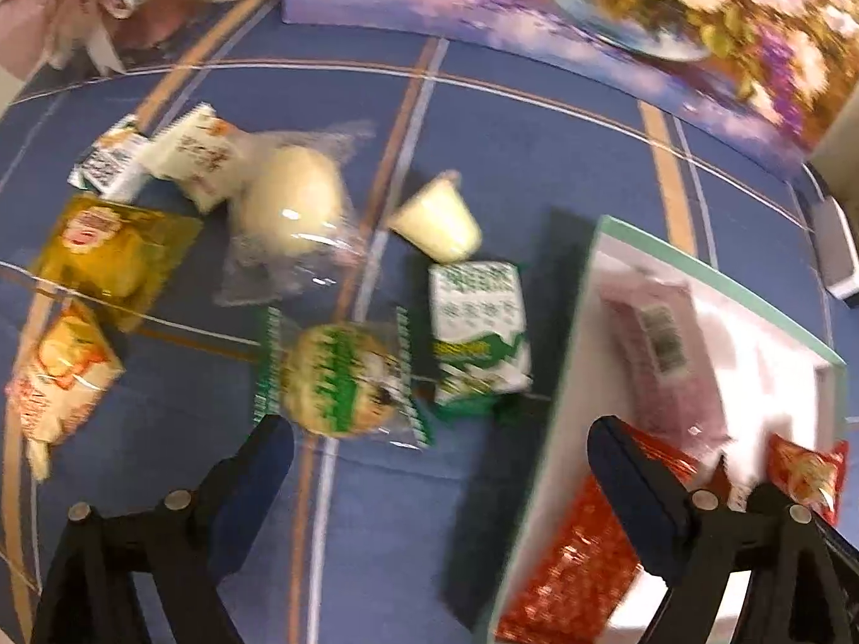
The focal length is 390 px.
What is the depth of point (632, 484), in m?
0.079
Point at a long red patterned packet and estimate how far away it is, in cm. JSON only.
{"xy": [588, 569], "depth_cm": 14.2}
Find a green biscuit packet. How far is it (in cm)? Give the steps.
Pixel: (476, 299)
Endpoints: (476, 262), (484, 412)
Size in pixels = √((484 - 476)² + (412 - 262)²) = 150 px
Real size ≈ 6.9 cm
Depth = focal length · real size / size in pixels = 390 · 6.9 / 150 = 17.9 cm
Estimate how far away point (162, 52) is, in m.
0.248
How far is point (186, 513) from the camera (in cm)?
6.0
